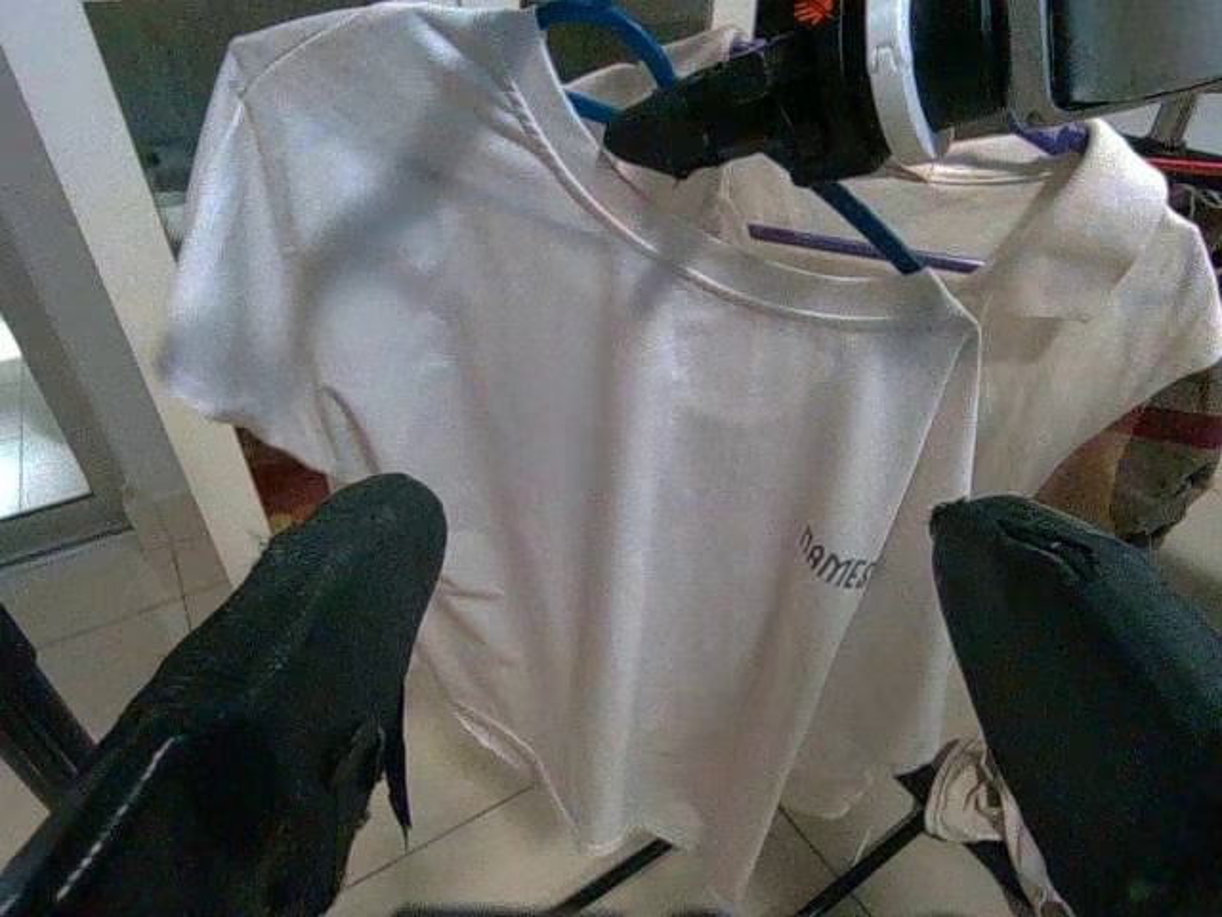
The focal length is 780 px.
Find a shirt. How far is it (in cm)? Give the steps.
Pixel: (631, 497)
Opposite edges: (238, 40), (936, 739)
Size in the image = √((936 − 238)² + (739 − 40)²) = 988 px
Physical size ≈ 47.2 cm
Distance from the camera = focal length × physical size ÷ size in the image = 780 × 47.2 ÷ 988 = 37.3 cm
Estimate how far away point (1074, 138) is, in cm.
33.7
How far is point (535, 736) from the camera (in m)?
0.557
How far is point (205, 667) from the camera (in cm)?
6.2
